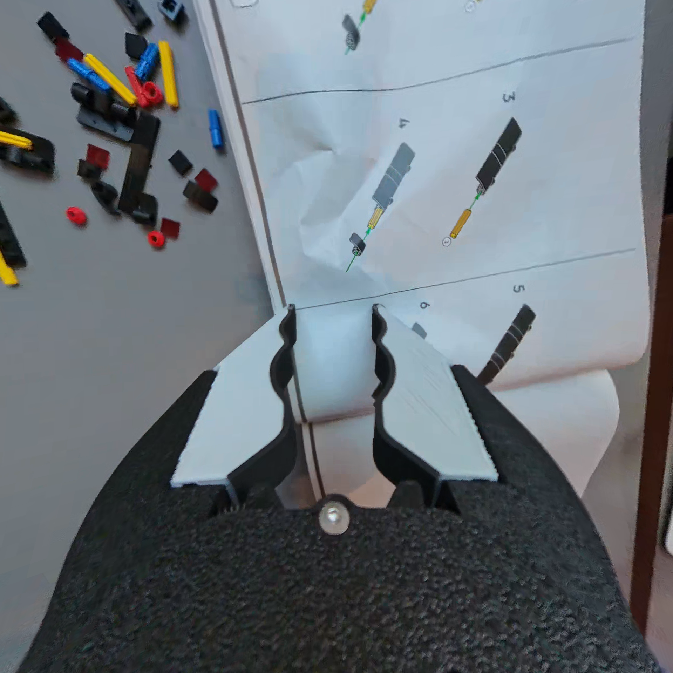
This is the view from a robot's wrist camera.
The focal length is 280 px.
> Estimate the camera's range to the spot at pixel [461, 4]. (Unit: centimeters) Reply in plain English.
The camera is separated from the spot at pixel [461, 4] by 12.7 cm.
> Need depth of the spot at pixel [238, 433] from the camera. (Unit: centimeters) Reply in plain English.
Relative to the camera, the spot at pixel [238, 433] sits at a depth of 7.1 cm.
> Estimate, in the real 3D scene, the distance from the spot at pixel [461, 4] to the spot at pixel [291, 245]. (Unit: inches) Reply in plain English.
The distance from the spot at pixel [461, 4] to the spot at pixel [291, 245] is 5.2 in.
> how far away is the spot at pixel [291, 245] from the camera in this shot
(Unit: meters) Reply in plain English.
From the viewpoint of this photo, the spot at pixel [291, 245] is 0.145 m away.
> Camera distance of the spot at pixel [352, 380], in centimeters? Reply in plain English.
The spot at pixel [352, 380] appears at a camera distance of 16.3 cm.
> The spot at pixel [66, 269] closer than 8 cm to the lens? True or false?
False.
